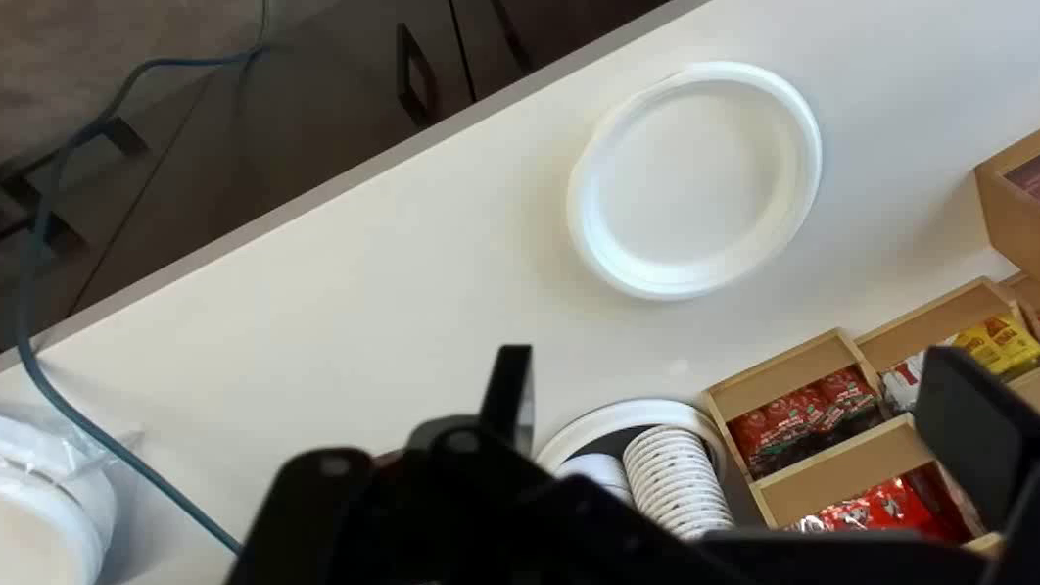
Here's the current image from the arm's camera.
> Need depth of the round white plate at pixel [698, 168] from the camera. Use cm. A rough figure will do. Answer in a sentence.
It's about 61 centimeters away.
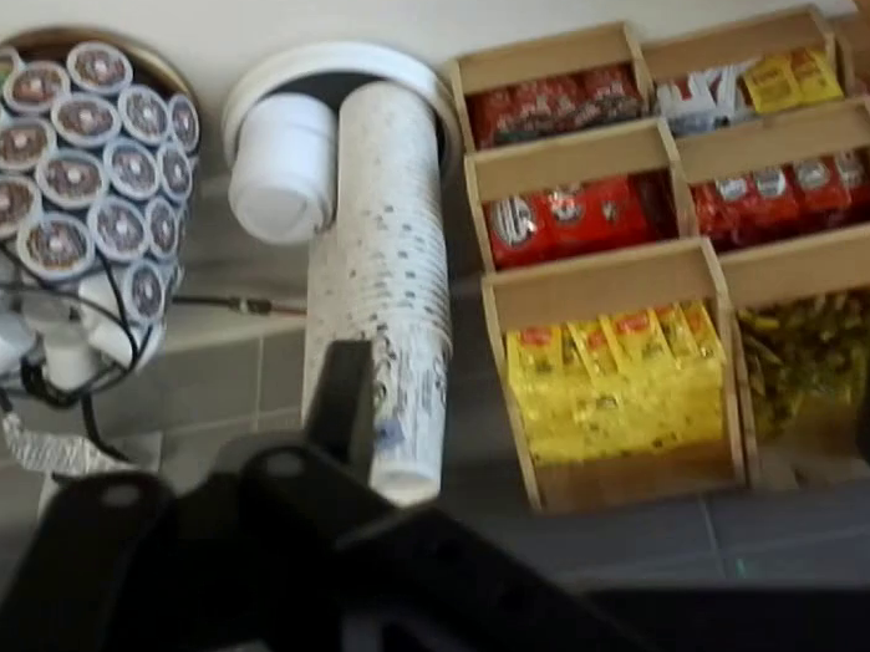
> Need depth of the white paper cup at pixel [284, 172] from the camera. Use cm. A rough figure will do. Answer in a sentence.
It's about 76 centimeters away.
